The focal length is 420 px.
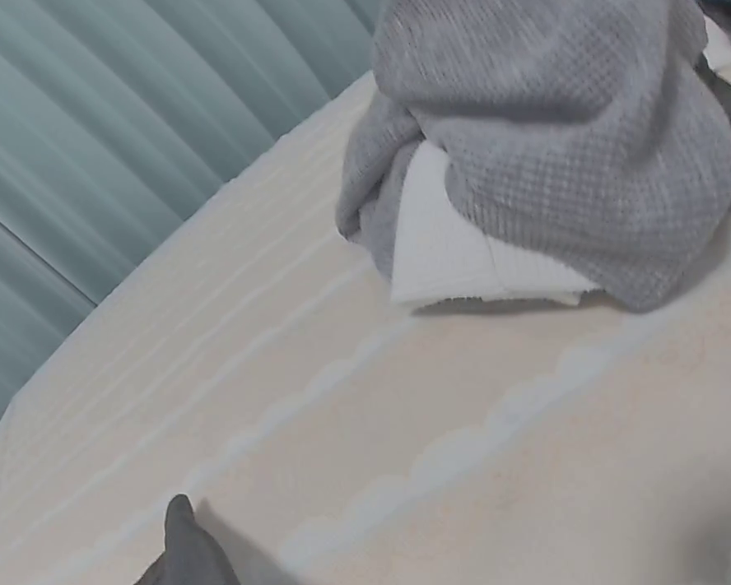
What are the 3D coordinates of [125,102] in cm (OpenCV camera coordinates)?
(-62.4, -57.2, 108.0)

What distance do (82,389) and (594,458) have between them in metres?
0.577

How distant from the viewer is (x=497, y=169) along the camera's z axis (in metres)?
0.136

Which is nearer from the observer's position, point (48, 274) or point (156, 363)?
point (156, 363)

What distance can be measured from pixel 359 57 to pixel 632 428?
4.376ft

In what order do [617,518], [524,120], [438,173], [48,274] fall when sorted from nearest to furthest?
[617,518] < [524,120] < [438,173] < [48,274]

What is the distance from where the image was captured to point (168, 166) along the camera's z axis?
3.840 feet

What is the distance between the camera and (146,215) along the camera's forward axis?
1194 millimetres

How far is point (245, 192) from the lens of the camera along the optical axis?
73.3cm

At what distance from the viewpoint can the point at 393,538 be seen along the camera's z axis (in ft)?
0.382

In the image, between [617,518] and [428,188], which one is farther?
[428,188]

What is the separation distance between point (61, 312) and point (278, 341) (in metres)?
1.336

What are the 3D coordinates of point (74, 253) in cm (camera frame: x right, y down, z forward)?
(-87.9, -17.4, 115.8)

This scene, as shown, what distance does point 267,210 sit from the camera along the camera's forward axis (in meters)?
0.525

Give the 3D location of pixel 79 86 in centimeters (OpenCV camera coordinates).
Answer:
(-74.0, -63.3, 102.5)

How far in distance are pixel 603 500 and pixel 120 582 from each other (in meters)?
0.214

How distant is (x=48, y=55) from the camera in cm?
96.5

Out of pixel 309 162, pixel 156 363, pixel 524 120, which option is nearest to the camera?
pixel 524 120

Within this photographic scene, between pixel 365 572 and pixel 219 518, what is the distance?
0.081m

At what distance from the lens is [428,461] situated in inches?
5.28

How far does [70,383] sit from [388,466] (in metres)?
0.641

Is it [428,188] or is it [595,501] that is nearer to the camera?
[595,501]

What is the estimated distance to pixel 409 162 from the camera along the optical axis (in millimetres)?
220
